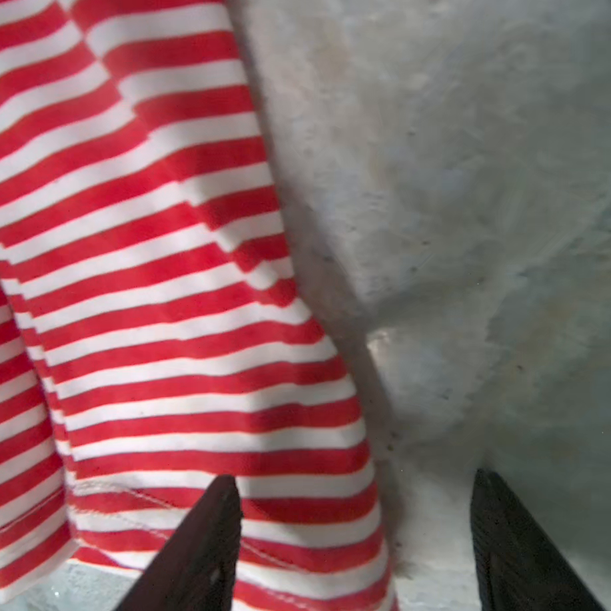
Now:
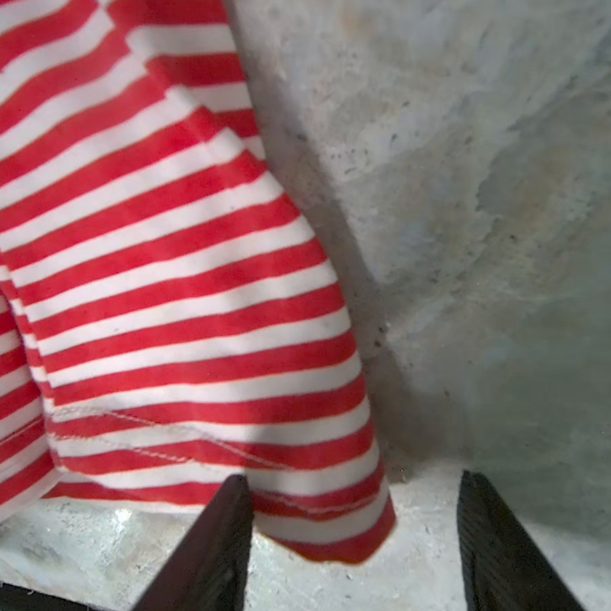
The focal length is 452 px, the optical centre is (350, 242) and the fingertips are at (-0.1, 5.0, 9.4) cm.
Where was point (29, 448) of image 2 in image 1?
[48, 520]
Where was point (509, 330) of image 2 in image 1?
[514, 449]
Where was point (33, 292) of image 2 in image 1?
[64, 371]
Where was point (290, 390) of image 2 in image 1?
[307, 491]
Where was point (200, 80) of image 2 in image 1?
[239, 210]
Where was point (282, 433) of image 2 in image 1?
[296, 533]
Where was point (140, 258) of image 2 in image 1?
[171, 352]
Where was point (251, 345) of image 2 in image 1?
[272, 444]
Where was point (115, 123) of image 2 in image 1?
[157, 235]
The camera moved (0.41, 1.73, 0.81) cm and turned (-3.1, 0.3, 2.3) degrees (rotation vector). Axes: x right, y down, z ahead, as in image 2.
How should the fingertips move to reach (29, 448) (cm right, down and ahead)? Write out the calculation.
In image 1: (48, 520)
Lens distortion: small, but non-square pixels can throw off triangulation
Depth ≈ 12.0 cm
Right of the camera ≈ -8.6 cm
Down from the camera ≈ 5.1 cm
Offset = (right, down, depth) − fingertips = (-8.6, 5.1, 12.0) − (-0.1, 5.0, 9.4) = (-8.5, 0.1, 2.6) cm
Between the fingers? no
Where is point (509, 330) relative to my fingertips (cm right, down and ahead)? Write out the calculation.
In image 1: (514, 449)
Lens distortion: small, but non-square pixels can throw off triangulation
Depth ≈ 8.4 cm
Right of the camera = (x − centre x) × depth / focal length = (509 − 350) × 8.4 / 452 = 3.0 cm
Down from the camera = (y − centre y) × depth / focal length = (330 − 242) × 8.4 / 452 = 1.6 cm
Offset = (right, down, depth) − fingertips = (3.0, 1.6, 8.4) − (-0.1, 5.0, 9.4) = (3.1, -3.4, -1.0) cm
Between the fingers? no
